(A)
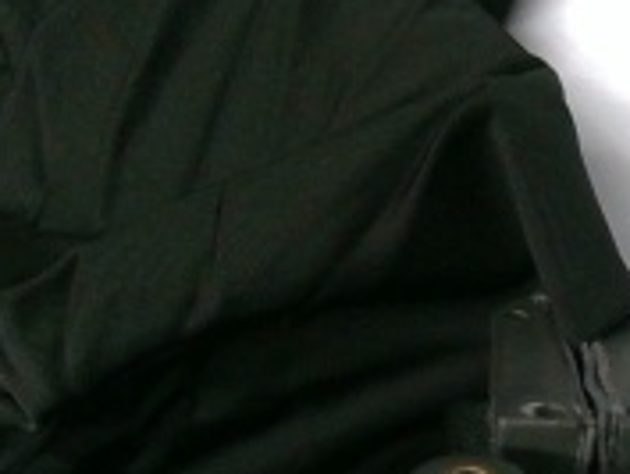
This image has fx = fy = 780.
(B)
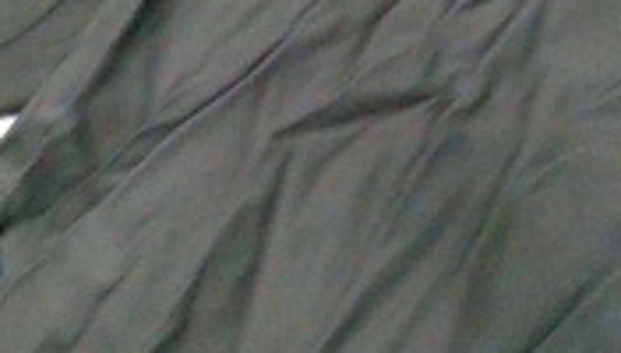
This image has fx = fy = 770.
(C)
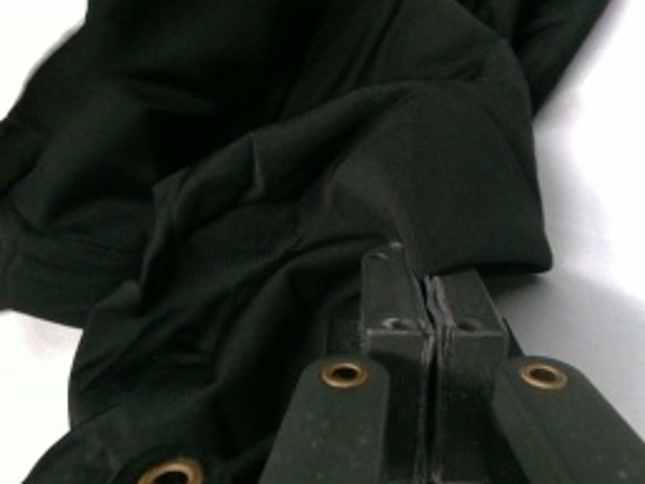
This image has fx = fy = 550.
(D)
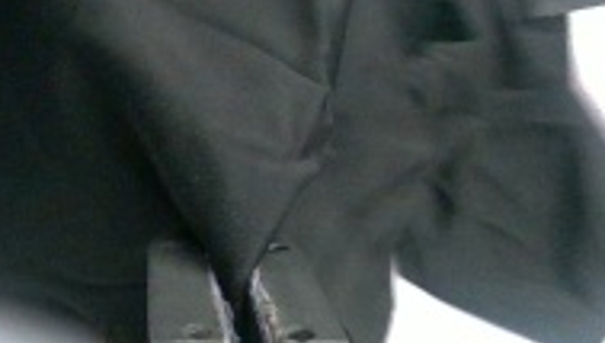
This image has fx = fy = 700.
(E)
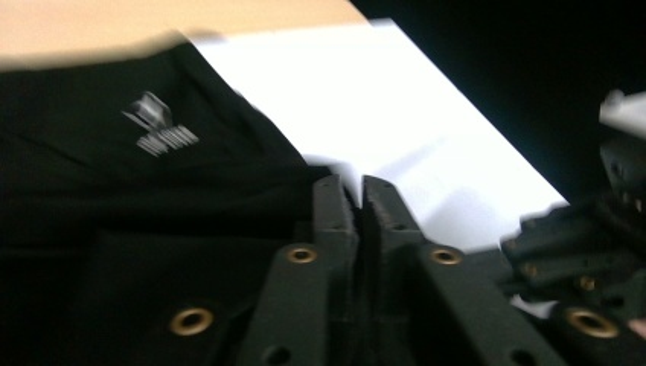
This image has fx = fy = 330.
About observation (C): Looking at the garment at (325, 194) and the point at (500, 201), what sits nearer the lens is the point at (500, 201).
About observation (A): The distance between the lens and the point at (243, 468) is 0.131 m.
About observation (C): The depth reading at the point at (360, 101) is 0.153 m.
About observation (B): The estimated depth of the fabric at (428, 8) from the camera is 0.206 m.
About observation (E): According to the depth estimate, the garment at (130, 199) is 0.167 m from the camera.
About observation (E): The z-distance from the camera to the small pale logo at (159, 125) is 0.191 m.
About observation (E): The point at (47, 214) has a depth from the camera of 0.149 m.
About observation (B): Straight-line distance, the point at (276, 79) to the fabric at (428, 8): 0.046 m.
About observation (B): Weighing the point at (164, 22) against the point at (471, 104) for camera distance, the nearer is the point at (471, 104).
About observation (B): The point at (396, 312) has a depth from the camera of 0.183 m.
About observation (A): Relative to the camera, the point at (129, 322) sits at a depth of 0.163 m.
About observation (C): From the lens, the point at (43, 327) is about 0.229 m away.
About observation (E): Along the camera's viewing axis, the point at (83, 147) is 0.172 m out.
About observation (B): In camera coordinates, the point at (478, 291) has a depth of 0.178 m.
